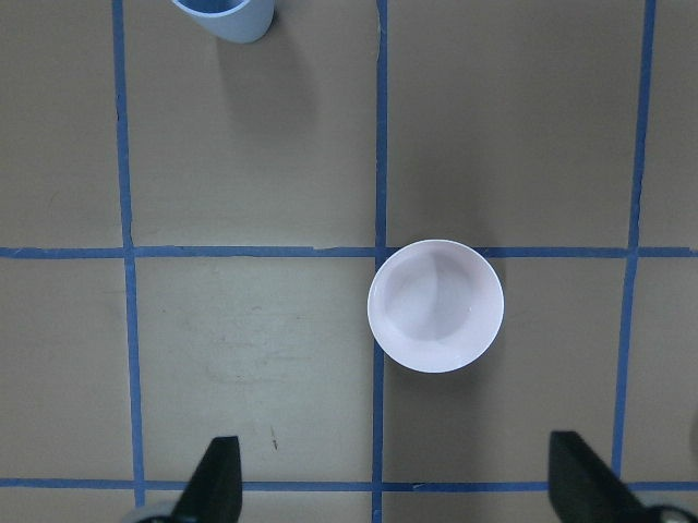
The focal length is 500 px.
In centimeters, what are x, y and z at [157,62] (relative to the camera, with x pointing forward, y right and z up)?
(46.7, -18.2, 18.4)

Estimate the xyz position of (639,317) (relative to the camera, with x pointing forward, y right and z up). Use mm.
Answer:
(492, 279, -56)

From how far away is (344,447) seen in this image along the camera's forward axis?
50.8 cm

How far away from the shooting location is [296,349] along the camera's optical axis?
497 millimetres

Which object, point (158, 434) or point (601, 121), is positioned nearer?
point (601, 121)

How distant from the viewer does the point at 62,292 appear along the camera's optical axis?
492mm

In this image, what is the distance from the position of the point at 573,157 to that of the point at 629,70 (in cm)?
9.4

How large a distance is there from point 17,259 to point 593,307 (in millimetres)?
562

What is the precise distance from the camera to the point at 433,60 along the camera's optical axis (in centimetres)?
46.5

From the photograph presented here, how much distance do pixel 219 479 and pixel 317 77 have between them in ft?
1.345

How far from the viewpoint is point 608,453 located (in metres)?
0.508

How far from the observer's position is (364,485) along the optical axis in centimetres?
51.3

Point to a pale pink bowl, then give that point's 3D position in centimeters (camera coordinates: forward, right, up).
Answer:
(436,305), at (49.0, 8.1, -4.4)

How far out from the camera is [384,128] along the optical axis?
0.473 meters

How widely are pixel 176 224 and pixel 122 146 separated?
0.289ft

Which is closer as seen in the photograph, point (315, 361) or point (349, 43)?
point (349, 43)

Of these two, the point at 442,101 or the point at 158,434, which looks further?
the point at 158,434

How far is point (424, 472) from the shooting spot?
51.1 centimetres
